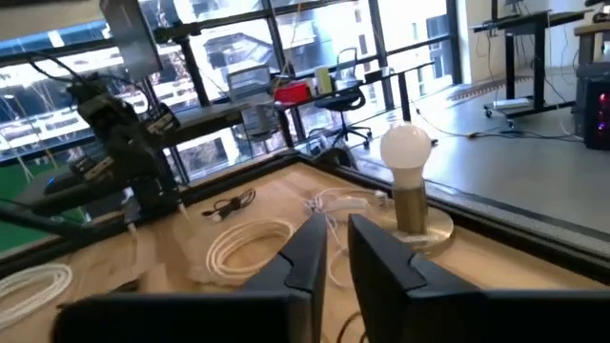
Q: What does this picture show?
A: It shows a wooden tabletop with a bulb lamp and coiled cables, seen past dark gripper fingers, with desks, chairs and tall windows behind.
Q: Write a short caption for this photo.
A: A robot gripper faces a wooden work surface scattered with cables in a bright room.
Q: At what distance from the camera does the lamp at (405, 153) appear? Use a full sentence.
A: Measured from the camera, the lamp at (405, 153) is 347 millimetres away.
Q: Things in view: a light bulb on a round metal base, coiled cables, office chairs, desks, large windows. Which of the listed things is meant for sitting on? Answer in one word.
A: Chairs
